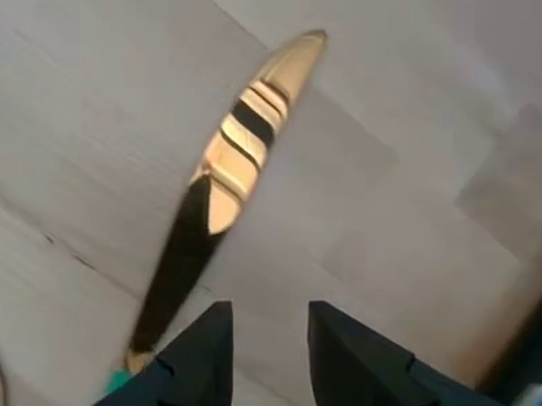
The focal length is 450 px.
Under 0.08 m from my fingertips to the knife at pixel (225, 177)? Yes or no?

Yes.

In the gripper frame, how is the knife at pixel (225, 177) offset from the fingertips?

Left: 0.013 m, up: 0.024 m, forward: 0.058 m.

